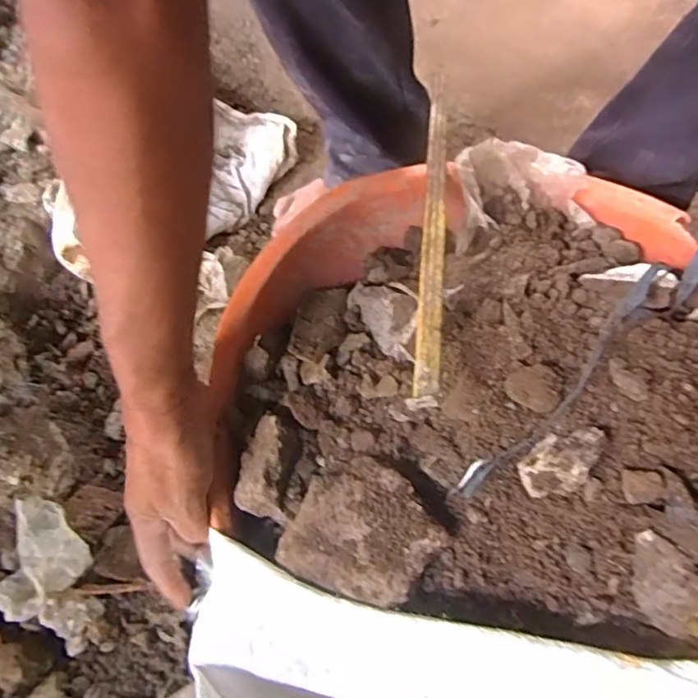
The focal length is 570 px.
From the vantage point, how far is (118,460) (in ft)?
1.744

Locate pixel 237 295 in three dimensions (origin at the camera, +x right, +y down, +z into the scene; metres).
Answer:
(-0.088, -0.043, 0.450)

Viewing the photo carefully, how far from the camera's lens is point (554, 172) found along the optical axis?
1.499 ft

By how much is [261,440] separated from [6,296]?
1.047ft

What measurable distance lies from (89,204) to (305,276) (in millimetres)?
214

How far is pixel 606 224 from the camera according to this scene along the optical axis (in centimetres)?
47.3

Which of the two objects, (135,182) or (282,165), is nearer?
(135,182)

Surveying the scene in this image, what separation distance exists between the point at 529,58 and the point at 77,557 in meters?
0.830

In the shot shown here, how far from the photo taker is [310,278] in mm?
502

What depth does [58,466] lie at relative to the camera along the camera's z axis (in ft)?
1.581

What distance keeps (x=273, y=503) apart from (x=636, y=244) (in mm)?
349

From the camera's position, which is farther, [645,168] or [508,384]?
[645,168]

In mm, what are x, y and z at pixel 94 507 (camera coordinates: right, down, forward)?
(-215, 134, 481)

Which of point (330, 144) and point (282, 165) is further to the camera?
point (282, 165)

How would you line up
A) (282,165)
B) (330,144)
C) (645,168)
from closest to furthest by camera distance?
1. (645,168)
2. (330,144)
3. (282,165)

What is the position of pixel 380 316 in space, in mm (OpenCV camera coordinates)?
(25, -26, 451)

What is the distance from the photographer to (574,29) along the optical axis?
845 millimetres

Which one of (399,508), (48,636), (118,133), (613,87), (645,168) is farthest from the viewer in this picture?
(613,87)

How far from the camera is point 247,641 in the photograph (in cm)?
36.0

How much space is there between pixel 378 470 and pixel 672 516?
0.562 feet

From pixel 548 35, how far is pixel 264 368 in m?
0.715

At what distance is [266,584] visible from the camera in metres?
0.362

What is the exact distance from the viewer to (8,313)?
542 millimetres
